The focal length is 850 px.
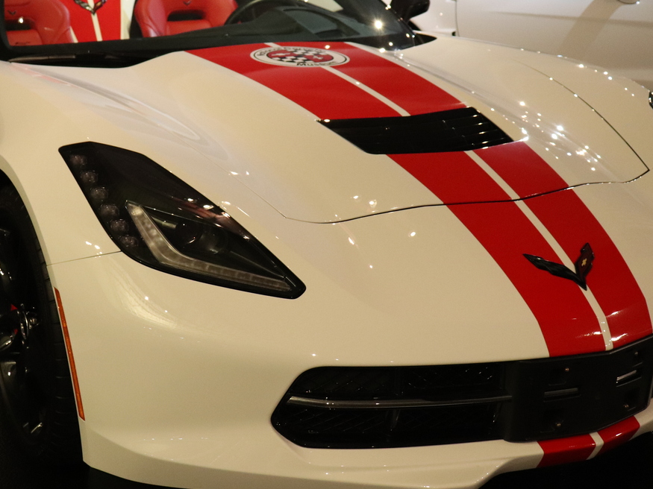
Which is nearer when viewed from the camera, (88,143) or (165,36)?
(88,143)

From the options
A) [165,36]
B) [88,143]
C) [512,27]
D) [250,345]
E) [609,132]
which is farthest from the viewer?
[512,27]

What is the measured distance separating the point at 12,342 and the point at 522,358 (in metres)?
0.98

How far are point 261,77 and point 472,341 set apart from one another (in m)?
0.88

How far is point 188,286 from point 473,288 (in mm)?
419

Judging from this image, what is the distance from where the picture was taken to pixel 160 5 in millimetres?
2438

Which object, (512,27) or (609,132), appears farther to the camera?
(512,27)

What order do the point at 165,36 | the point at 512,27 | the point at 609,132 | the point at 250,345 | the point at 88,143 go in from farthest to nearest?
the point at 512,27
the point at 165,36
the point at 609,132
the point at 88,143
the point at 250,345

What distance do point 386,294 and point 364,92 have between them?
69 cm

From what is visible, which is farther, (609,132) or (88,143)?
(609,132)

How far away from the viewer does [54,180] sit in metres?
1.36

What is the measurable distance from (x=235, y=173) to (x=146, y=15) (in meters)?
1.17

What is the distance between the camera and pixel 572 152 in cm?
167

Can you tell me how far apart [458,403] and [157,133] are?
699 mm

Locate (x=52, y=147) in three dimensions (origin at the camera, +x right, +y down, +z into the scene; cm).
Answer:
(-47, -17, 142)

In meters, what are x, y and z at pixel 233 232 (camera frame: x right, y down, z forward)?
(-0.14, -0.02, 1.28)

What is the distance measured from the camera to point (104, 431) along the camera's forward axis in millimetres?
1258

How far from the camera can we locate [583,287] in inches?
51.3

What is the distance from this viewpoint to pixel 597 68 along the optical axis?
2.14 metres

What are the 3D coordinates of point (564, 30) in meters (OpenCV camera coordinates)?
(1.18, -1.06, 4.21)

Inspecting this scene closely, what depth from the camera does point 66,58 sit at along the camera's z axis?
6.40 feet

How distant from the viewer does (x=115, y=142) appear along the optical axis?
1414 millimetres

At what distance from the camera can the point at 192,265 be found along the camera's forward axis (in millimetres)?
1236
